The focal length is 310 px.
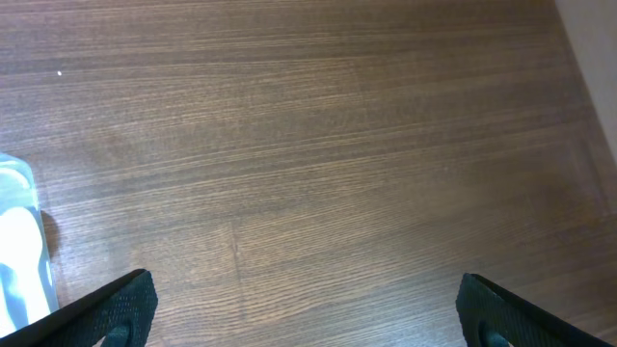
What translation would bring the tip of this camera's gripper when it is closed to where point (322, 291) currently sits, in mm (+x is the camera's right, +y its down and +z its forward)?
(17, 83, 214)

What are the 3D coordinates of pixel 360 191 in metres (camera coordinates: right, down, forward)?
(0.058, 0.020, 0.334)

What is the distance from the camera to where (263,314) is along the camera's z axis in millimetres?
296

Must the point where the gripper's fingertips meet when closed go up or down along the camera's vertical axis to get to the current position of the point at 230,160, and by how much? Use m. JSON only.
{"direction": "up", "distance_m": 0.047}

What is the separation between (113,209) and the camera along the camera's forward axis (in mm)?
288

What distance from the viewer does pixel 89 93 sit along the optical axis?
0.30 meters

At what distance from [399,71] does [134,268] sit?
348 mm

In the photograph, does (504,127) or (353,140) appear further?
(504,127)

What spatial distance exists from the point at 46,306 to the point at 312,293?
0.23m

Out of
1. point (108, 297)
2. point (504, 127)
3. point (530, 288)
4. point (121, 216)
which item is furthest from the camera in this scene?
point (504, 127)

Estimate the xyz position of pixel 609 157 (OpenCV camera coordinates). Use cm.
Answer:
(39.4, -1.9, 40.1)

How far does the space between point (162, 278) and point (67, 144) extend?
0.15 meters

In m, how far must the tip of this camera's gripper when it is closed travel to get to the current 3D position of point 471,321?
0.05

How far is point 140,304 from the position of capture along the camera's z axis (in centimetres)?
8.7

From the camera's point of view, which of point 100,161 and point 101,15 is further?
point 101,15

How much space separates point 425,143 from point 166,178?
0.28 m

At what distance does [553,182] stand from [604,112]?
0.444ft

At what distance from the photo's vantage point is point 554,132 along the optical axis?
0.39 meters

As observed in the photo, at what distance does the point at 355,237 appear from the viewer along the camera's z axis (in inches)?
12.77

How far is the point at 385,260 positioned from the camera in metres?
0.33

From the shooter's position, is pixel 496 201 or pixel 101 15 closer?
pixel 101 15

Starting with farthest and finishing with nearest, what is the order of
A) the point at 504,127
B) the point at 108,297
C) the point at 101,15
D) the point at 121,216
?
1. the point at 504,127
2. the point at 101,15
3. the point at 121,216
4. the point at 108,297

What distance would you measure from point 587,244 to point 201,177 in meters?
0.45

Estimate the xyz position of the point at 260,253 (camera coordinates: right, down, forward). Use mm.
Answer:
(-44, 80, 305)

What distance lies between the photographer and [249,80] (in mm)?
333

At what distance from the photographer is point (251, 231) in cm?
30.7

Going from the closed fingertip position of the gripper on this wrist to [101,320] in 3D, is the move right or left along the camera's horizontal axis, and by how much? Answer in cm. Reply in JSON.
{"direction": "left", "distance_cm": 4.6}
